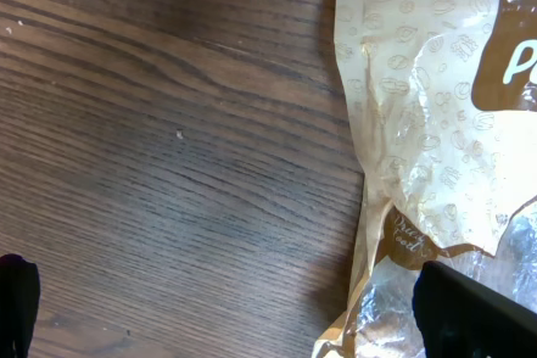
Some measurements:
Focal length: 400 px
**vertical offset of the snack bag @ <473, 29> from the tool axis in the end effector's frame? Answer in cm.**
5.1cm up

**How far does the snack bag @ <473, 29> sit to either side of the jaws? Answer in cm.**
7.2cm to the right

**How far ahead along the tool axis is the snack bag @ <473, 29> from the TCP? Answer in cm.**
About 4.4cm

